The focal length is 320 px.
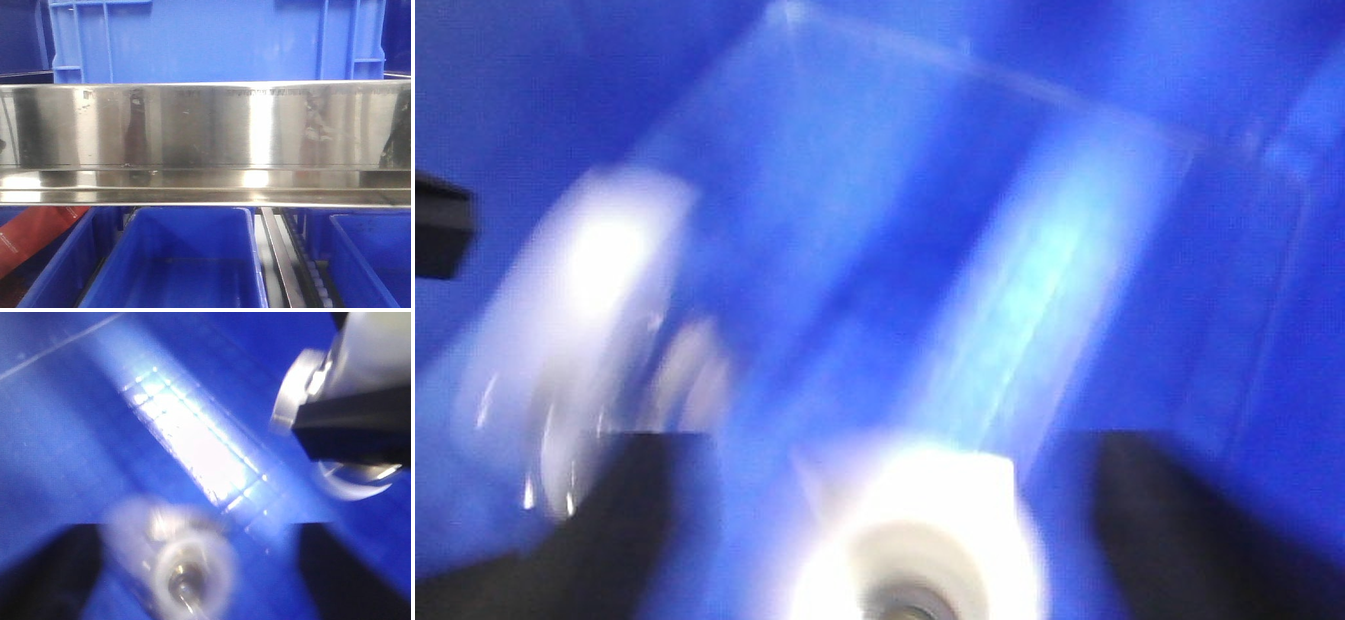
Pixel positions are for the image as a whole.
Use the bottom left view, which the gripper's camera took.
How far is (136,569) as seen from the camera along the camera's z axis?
256mm

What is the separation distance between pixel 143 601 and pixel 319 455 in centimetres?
17.6

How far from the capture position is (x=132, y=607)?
0.858 feet

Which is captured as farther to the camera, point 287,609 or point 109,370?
point 109,370

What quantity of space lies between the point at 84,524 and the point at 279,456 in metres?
0.231

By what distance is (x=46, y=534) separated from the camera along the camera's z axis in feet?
0.903

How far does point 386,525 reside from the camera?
27.4 centimetres

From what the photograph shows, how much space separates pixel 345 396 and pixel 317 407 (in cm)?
1.3

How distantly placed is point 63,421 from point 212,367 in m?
0.160

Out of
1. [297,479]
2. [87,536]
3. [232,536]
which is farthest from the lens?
[297,479]

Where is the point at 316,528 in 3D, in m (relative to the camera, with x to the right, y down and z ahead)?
(0.035, 0.020, 0.106)

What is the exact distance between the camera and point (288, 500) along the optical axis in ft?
0.952

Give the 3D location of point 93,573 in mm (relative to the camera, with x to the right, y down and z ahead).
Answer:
(-36, 35, 107)

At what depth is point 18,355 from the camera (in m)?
0.337

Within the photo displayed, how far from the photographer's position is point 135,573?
0.835 ft

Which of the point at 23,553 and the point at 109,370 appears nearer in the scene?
the point at 23,553

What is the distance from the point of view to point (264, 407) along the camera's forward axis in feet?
1.049

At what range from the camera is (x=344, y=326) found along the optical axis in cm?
14.7

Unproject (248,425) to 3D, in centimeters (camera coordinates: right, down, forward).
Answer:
(4.2, -3.9, 31.5)

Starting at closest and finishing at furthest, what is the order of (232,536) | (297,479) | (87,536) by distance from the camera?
(87,536), (232,536), (297,479)

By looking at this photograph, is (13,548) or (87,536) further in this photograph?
(13,548)

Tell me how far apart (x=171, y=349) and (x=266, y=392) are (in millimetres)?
115

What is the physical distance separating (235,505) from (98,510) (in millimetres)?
103
